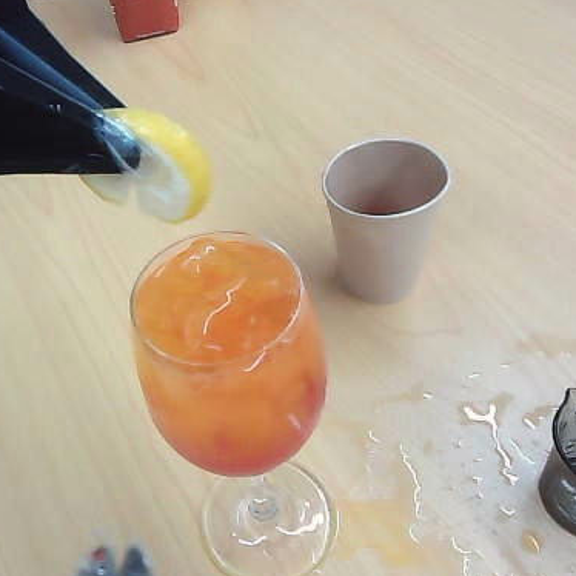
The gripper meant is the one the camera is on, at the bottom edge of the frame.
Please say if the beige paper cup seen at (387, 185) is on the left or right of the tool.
right
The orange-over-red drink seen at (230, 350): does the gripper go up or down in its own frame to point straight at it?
down
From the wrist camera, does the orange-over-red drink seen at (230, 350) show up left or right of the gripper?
right
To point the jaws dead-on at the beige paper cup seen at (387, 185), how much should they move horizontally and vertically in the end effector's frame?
right: 13.7 centimetres, down: 10.7 centimetres
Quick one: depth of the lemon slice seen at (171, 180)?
21.8 centimetres
